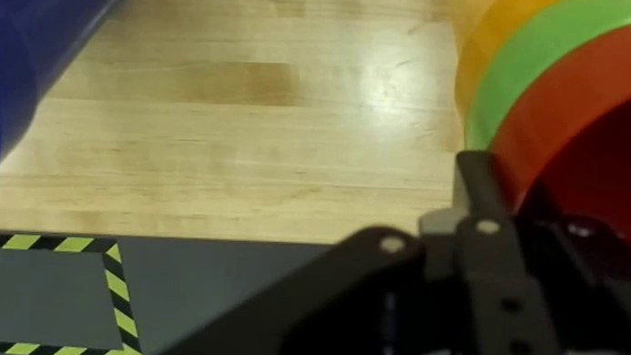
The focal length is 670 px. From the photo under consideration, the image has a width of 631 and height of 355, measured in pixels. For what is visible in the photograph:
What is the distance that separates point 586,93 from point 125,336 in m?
1.852

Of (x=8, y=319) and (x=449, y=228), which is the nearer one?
(x=449, y=228)

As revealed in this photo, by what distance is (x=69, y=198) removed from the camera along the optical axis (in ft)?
1.370

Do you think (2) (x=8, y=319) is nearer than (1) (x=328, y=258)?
No

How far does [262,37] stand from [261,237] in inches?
5.11

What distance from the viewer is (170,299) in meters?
1.758

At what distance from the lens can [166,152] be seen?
1.280 ft

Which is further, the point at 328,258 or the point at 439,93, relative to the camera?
the point at 439,93

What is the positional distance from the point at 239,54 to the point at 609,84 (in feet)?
0.803

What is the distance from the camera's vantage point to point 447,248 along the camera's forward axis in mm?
129

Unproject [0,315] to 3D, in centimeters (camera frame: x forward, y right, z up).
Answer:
(185.9, -81.3, -35.4)

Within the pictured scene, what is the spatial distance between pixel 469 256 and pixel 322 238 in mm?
294

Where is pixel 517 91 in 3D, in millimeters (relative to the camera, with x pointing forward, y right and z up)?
(153, 48, 20)

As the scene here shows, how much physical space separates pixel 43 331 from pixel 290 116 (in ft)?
5.636

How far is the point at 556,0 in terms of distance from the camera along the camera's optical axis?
0.162 m

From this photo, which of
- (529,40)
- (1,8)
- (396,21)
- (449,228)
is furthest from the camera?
(396,21)

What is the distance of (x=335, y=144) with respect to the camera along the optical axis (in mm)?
372

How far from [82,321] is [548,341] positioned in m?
1.889

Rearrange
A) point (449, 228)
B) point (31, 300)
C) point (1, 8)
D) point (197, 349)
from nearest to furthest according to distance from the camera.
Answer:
point (197, 349), point (449, 228), point (1, 8), point (31, 300)

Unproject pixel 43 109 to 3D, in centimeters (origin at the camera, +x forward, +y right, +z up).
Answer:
(38.5, -15.0, 3.8)

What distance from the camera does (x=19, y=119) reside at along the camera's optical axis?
0.226 m

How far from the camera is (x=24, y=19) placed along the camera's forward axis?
0.232 m

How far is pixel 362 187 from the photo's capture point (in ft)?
1.267
